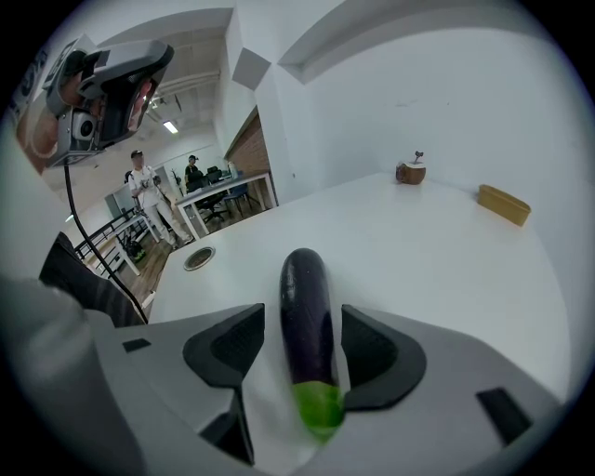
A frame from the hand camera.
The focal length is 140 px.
Query: Let me check the distance from the eggplant at pixel (306, 298) to the surface at (364, 241). I need it in centimeters. Number only.
Result: 14
Query: How far away from the viewer does the surface at (330, 117) sit, in centimeters? Number only.
Result: 66
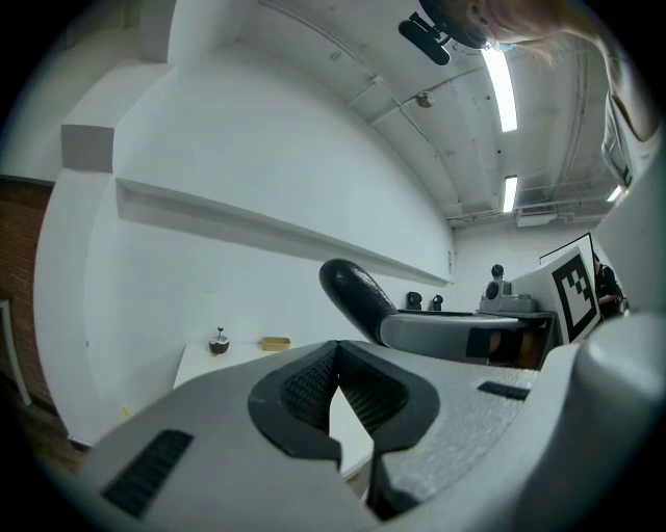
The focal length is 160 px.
Query: Let me check the distance from the eggplant at pixel (357, 296) to the surface at (478, 228). I need it in centimeters. Number only.
Result: 555
Query: How far away from the viewer does the eggplant at pixel (357, 296) sit, in centimeters? Number only.
Result: 12
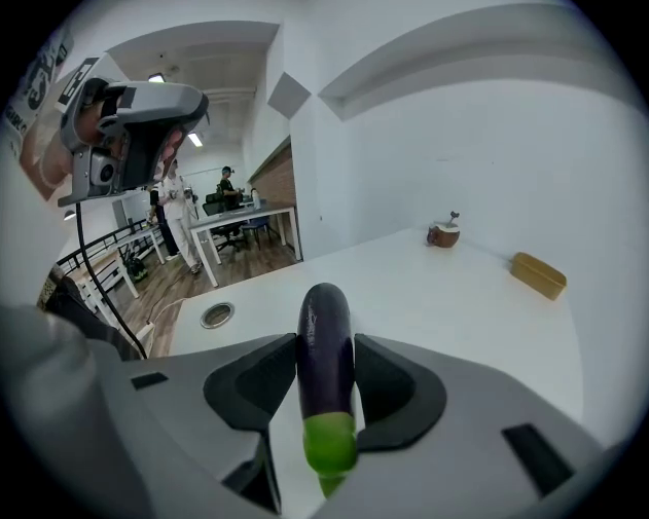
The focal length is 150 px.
Query: Let me check the distance from the surface at (225, 285) to the eggplant at pixel (326, 357). I need it in centimeters. Number only.
Result: 230
Query: How far away from the viewer does the surface at (278, 158) sit, in centimeters? Number only.
Result: 212
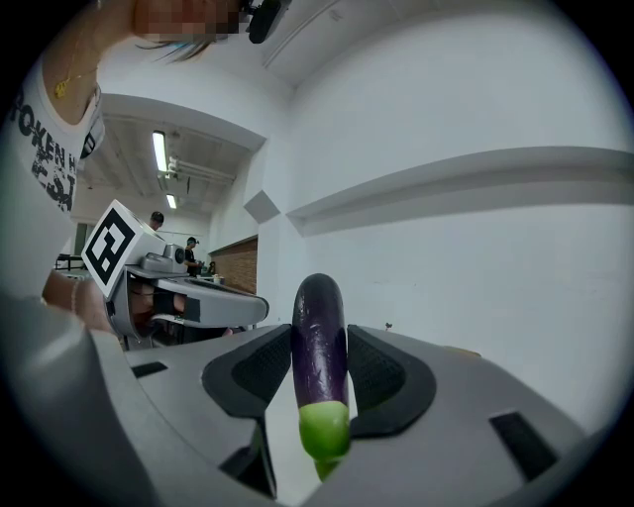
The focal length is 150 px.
Query: Let me check the distance from the eggplant at pixel (319, 337) to the surface at (272, 359). I need it in centimeters. Number only.
Result: 4
Query: How far away from the viewer does the eggplant at pixel (319, 337) sit, in centimeters? Number only.
Result: 10
